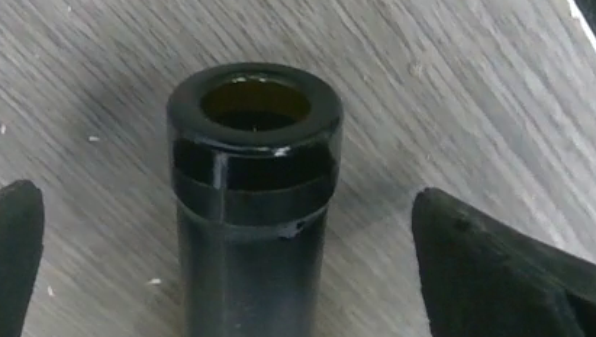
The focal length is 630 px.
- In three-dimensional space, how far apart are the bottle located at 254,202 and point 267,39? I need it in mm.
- Roughly 47 millimeters.
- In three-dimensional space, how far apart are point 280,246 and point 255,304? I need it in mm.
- Roughly 14 millimeters.
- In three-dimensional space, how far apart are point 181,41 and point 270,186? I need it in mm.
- Roughly 52 millimeters.
